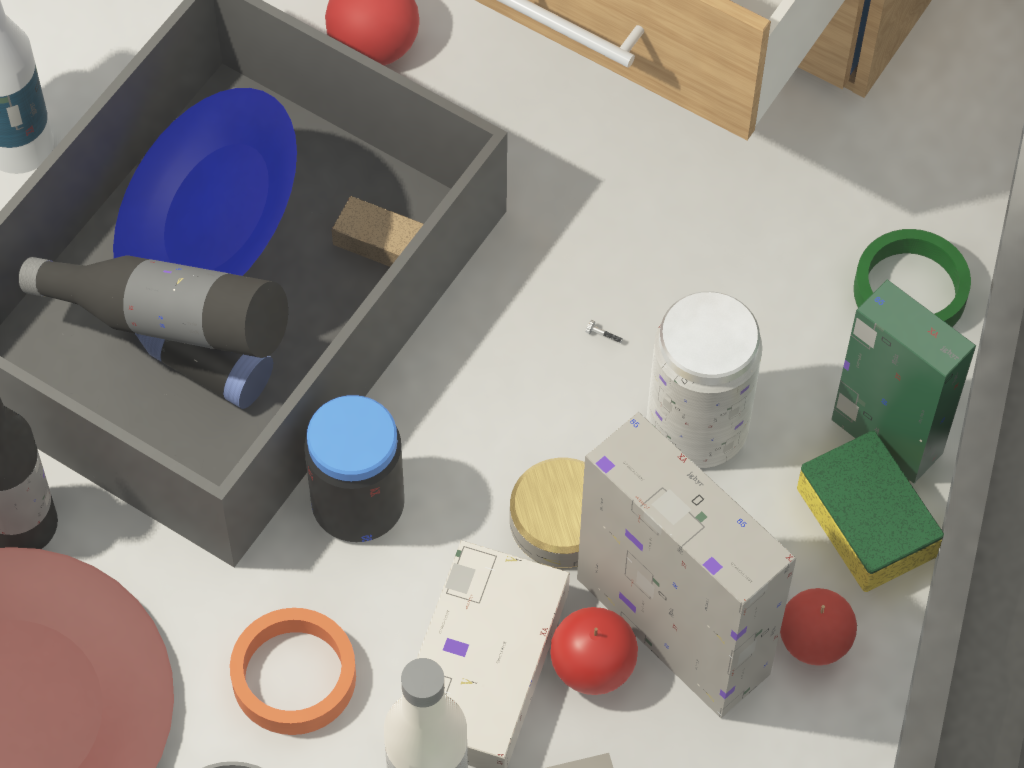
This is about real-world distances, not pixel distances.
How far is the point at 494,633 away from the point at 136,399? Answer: 1.2 ft
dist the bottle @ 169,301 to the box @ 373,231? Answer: 0.8 ft
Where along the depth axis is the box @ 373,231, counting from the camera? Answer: 7.7 ft
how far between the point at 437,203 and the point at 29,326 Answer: 1.2 ft
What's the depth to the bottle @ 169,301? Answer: 7.1 ft
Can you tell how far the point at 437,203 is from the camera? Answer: 7.8 ft
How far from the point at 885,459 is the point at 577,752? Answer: 1.1 ft
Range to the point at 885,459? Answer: 7.3 ft
